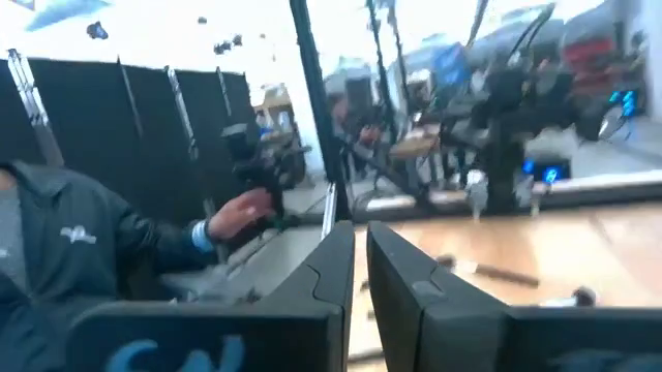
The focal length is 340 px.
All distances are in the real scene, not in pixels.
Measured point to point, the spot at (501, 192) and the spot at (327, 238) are 67 cm apart.
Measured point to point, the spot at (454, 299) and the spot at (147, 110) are 247 cm apart.
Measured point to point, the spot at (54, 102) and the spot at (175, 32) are 151 cm apart.
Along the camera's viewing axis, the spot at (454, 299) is 6 cm out.
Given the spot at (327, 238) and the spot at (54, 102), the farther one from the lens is the spot at (54, 102).
